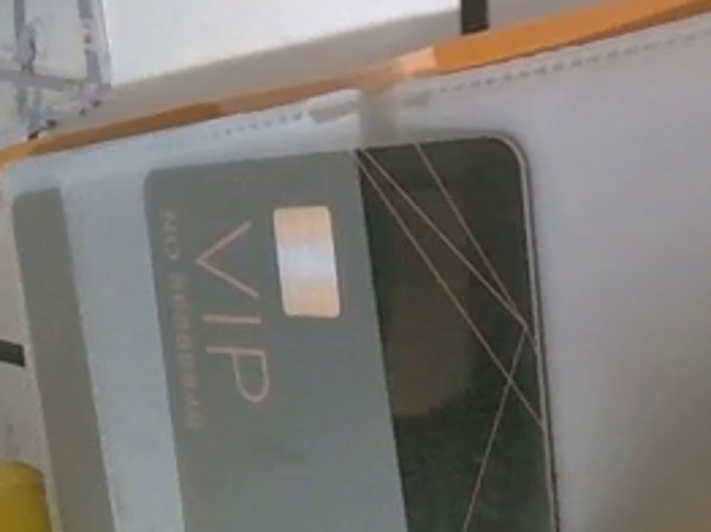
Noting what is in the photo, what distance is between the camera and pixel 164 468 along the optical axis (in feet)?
0.44

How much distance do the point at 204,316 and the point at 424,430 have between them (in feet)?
0.11

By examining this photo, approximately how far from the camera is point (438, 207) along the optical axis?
3.77 inches

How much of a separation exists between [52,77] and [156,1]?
30 mm

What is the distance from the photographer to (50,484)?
0.15 m

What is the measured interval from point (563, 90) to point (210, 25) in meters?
0.07

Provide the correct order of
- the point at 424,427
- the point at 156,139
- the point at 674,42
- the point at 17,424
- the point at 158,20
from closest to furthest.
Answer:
the point at 674,42
the point at 424,427
the point at 156,139
the point at 158,20
the point at 17,424

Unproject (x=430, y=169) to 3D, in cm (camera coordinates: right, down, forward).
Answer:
(0.7, -0.9, 9.6)

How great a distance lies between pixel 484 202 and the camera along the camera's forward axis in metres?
0.09

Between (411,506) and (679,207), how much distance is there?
4.1 centimetres

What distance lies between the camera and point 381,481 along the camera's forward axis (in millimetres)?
105

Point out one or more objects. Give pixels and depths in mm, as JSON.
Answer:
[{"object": "VIP credit card", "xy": [346, 397], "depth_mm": 107}]

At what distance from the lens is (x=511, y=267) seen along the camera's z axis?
0.298 ft

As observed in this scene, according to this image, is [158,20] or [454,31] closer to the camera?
[454,31]

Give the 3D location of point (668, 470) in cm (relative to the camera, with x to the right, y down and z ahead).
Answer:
(2.4, 1.6, 8.1)

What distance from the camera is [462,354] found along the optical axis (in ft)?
0.31

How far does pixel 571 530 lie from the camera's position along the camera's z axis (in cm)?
9.0

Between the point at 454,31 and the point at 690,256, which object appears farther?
the point at 454,31
